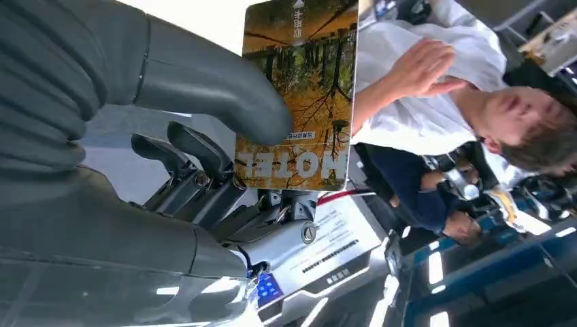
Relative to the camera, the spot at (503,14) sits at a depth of 27 cm.
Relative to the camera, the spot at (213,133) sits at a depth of 159 cm.
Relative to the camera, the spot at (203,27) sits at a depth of 41 cm.
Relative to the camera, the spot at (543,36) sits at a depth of 202 cm.
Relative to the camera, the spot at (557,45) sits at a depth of 210 cm.
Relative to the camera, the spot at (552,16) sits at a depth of 202 cm.
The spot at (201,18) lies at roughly 39 cm from the camera.
